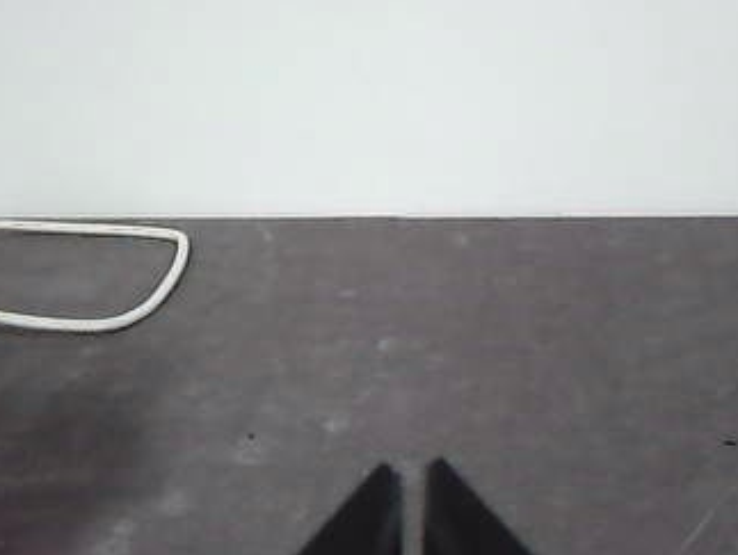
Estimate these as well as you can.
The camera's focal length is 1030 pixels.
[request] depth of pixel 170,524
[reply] Roughly 44.5 centimetres from the viewpoint.
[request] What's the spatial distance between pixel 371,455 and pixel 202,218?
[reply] It's about 33.5 centimetres.
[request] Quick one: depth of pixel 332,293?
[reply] Roughly 64.6 centimetres from the viewpoint.
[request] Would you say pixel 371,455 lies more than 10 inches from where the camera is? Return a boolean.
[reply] True
